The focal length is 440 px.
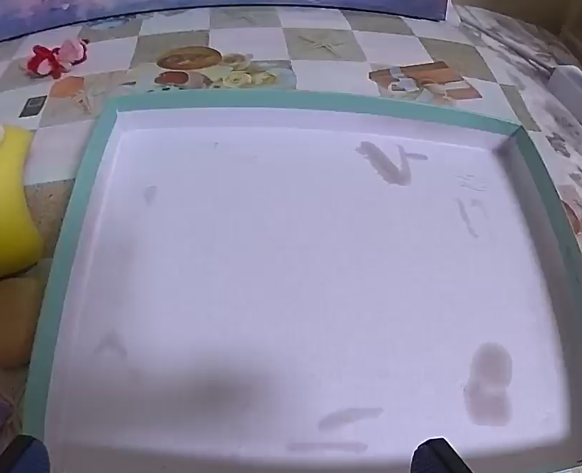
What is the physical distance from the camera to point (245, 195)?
257mm

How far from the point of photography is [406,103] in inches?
11.21

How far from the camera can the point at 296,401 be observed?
191 mm

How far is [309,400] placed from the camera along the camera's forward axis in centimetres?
19.2

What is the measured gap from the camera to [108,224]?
23.8 centimetres

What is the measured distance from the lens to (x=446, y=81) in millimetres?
357

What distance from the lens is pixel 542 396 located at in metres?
0.203

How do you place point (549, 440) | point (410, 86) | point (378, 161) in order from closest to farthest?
point (549, 440) < point (378, 161) < point (410, 86)

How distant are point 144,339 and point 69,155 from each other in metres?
0.154

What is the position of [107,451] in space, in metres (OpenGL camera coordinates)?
(-0.083, -0.097, -0.167)

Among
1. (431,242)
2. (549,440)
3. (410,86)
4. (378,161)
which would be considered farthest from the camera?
(410,86)

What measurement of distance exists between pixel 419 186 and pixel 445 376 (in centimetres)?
12.4

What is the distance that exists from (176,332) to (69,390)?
6.1 centimetres

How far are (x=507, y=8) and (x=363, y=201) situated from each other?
471 mm

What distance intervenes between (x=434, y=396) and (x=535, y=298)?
0.323ft

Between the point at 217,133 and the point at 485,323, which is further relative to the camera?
the point at 217,133

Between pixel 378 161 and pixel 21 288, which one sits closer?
pixel 21 288

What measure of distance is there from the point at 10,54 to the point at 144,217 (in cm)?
29.9

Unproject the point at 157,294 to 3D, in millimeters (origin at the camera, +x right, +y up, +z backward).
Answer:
(-69, -29, -215)

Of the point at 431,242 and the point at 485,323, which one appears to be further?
the point at 431,242

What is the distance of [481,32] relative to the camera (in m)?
0.437

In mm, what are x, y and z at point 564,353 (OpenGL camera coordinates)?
(168, -61, -218)

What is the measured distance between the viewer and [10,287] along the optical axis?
19.4cm
